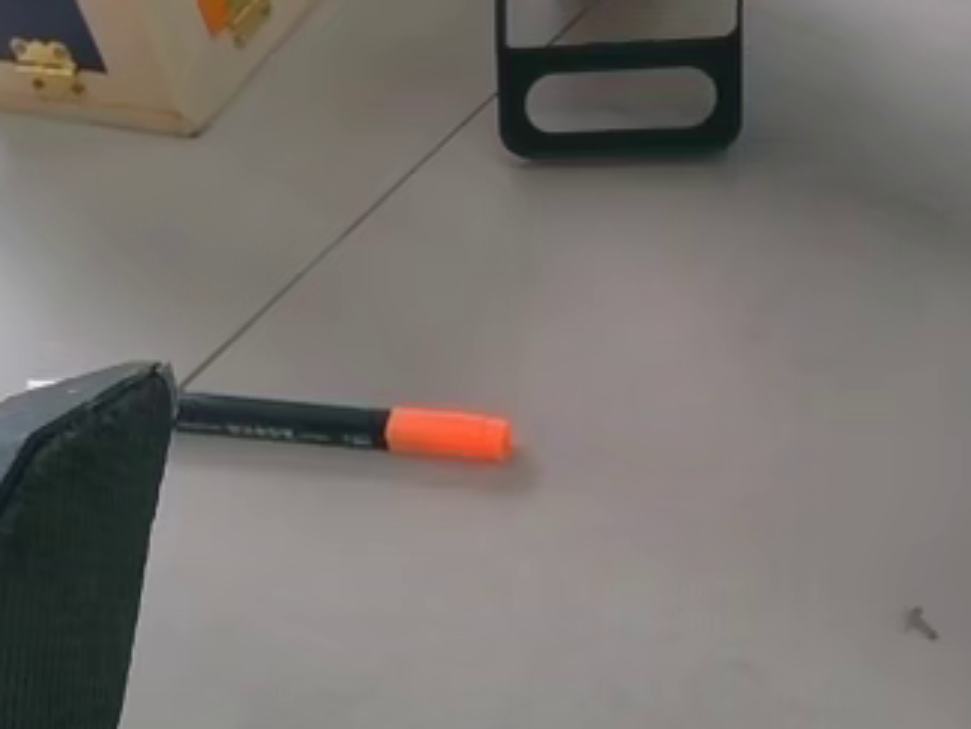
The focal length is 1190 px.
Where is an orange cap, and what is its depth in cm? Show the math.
Location: (427, 433)
Opposite edges: (387, 428), (515, 442)
Span in the image = sqrt((515 - 387)^2 + (442 - 428)^2) = 129 px
Real span: about 3.4 cm
Depth = focal length * real span / span in the image = 1190 * 3.4 / 129 = 31.4 cm
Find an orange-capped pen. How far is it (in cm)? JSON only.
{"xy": [367, 430], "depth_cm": 31.0}
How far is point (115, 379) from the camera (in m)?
0.09
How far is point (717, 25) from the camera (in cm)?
42.8
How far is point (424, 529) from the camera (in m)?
0.29
